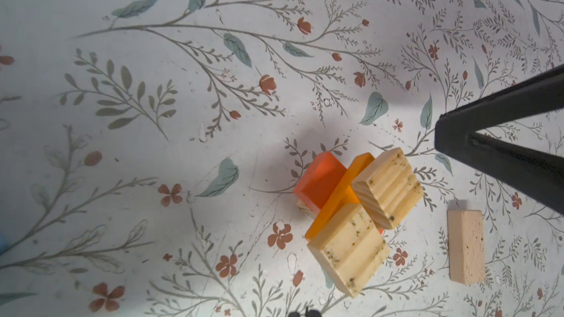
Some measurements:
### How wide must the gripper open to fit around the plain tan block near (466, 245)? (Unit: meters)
Roughly 0.03 m.

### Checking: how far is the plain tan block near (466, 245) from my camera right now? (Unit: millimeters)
That's 221 mm.

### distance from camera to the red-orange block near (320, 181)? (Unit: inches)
About 6 in from the camera.

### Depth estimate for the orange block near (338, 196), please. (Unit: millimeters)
Approximately 138 mm.

